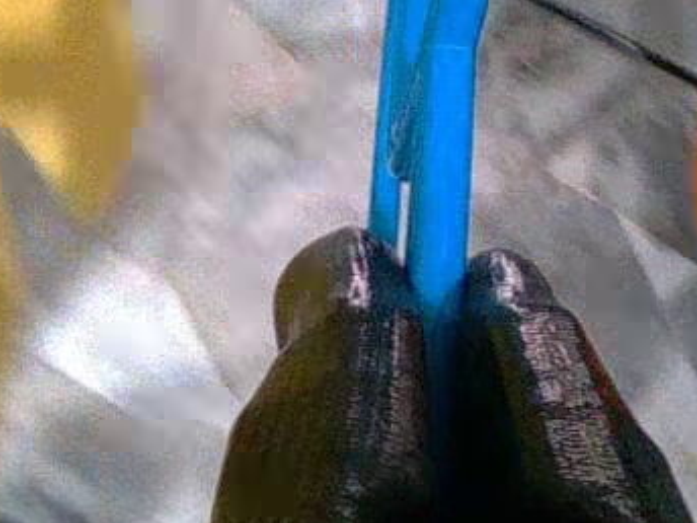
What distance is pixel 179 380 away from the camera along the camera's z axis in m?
0.773

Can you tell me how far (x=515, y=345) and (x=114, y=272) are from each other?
0.780 metres

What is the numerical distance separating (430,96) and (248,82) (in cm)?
91.8

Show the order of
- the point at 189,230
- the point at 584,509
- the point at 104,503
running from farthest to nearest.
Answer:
1. the point at 189,230
2. the point at 104,503
3. the point at 584,509

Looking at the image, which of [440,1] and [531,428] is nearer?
[531,428]

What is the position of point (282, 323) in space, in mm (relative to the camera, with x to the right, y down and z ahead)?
(-7, 6, 86)

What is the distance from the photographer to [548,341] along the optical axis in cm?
7.4

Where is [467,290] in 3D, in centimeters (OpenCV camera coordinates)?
(1.2, 0.3, 8.7)

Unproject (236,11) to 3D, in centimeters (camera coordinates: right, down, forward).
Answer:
(-14.0, -31.0, 103.1)

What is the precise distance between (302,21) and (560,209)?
15.75 inches

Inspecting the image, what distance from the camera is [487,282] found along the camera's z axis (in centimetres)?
8.4

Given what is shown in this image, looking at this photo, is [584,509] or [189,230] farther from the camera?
[189,230]

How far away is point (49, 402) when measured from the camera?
2.413 feet

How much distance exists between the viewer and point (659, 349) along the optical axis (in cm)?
90.0

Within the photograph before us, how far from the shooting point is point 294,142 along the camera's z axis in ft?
3.095

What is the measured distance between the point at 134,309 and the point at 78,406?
109 millimetres

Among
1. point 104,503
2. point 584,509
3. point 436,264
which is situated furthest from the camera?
point 104,503

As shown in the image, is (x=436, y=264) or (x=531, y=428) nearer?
(x=531, y=428)

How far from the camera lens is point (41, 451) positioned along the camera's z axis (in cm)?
71.2

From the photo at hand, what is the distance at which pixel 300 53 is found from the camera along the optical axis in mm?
1020

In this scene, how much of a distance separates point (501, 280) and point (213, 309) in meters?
0.749

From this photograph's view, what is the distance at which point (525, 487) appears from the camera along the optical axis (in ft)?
0.205

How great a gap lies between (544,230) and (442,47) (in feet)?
2.931
